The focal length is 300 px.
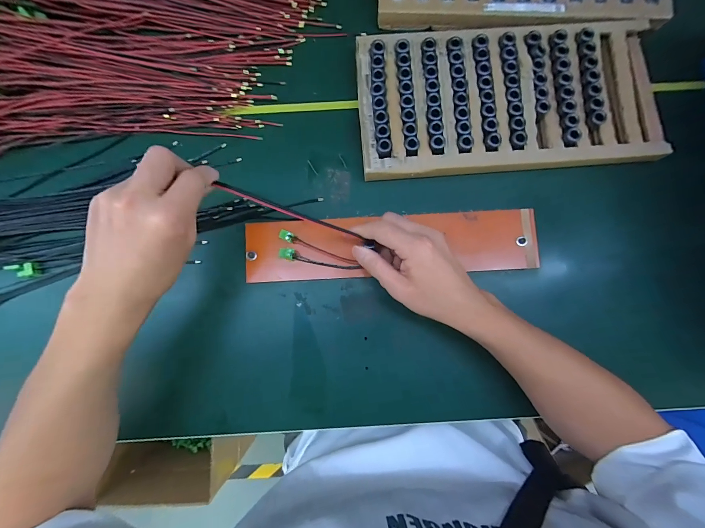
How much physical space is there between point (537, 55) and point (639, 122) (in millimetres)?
150

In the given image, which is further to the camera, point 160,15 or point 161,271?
point 160,15

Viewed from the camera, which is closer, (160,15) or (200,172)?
(200,172)

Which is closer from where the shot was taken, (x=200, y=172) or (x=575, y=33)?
(x=200, y=172)

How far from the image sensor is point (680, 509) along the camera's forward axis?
21.6cm

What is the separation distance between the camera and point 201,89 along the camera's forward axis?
1.250ft

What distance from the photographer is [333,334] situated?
1.179 ft

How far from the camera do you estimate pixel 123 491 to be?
0.82m

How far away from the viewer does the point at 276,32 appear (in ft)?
1.30

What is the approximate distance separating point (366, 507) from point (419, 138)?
1.196 ft

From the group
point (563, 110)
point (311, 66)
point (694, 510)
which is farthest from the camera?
point (311, 66)

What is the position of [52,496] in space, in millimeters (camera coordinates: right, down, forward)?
(-248, 192, 248)

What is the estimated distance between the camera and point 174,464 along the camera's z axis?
900 mm

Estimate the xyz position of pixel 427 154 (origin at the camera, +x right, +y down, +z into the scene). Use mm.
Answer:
(88, -129, 354)

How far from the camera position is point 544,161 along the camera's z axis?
0.36m

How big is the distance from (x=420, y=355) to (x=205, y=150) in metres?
0.37

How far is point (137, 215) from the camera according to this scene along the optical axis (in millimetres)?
218

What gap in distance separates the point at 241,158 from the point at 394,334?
0.29 meters

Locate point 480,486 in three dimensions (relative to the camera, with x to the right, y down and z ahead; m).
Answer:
(0.123, 0.214, 0.289)

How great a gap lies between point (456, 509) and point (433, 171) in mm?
331

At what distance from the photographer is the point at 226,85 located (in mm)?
381

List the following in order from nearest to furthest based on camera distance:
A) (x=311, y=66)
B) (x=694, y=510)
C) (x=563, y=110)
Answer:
(x=694, y=510), (x=563, y=110), (x=311, y=66)

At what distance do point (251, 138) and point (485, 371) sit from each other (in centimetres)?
39.6
